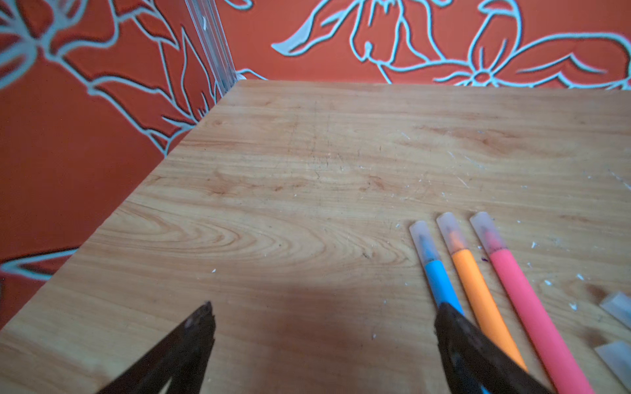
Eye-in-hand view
### In this image, is the point at (479, 294) over 0.1 m away from the camera? Return a boolean.
true

### In this image, is the point at (560, 297) over 0.4 m away from the camera? Return a boolean.
false

### In this image, is the point at (131, 93) over 0.2 m away from the camera? Return a boolean.
true

### In this image, is the point at (235, 243) over 0.1 m away from the camera? Return a boolean.
true

### In this image, is the point at (441, 281) over 0.23 m away from the camera? Return a boolean.
false

### In this image, is the point at (192, 360) over 0.2 m away from the camera? Return a boolean.
false

### Give me the depth of the point at (122, 113).
around 0.297 m

### How far would I have to move to get from the point at (131, 93) to the point at (560, 297) in a straight line?
around 0.506 m

